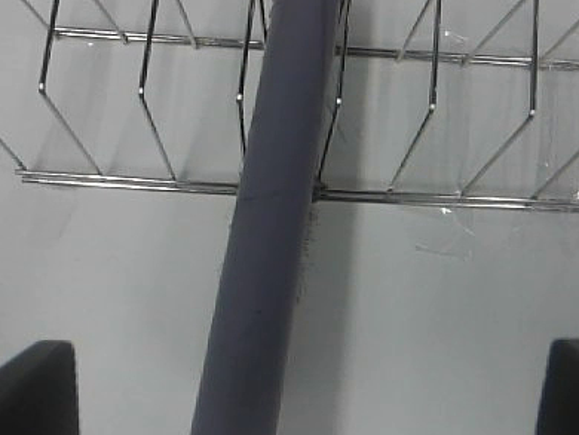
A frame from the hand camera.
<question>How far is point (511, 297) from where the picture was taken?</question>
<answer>About 37.5 cm</answer>
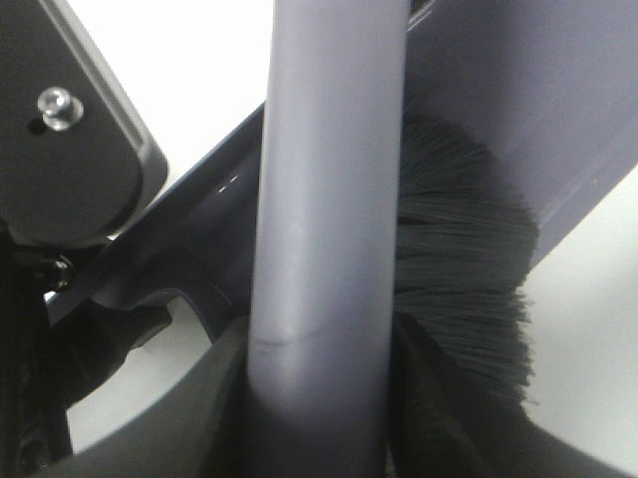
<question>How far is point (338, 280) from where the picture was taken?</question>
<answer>About 8.9 cm</answer>
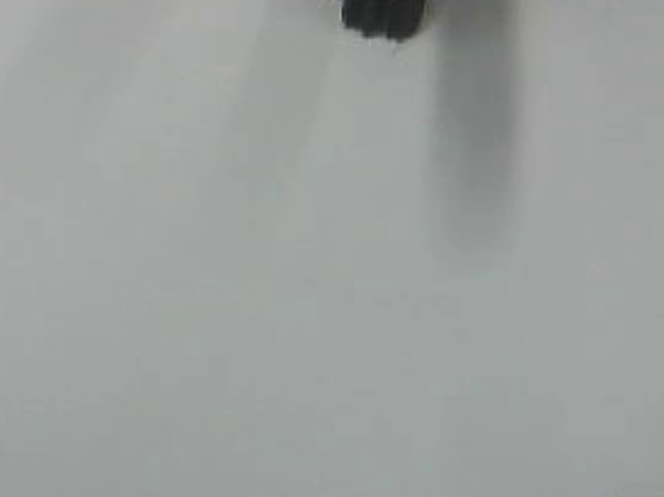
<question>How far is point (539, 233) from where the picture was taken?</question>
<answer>About 45.5 cm</answer>
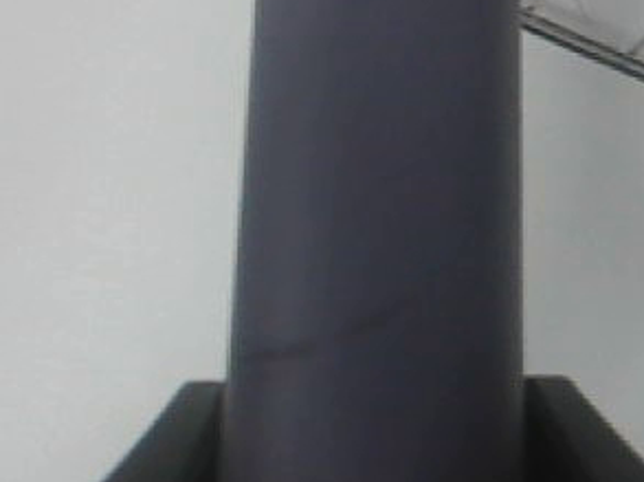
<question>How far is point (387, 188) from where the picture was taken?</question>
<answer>About 10.8 cm</answer>
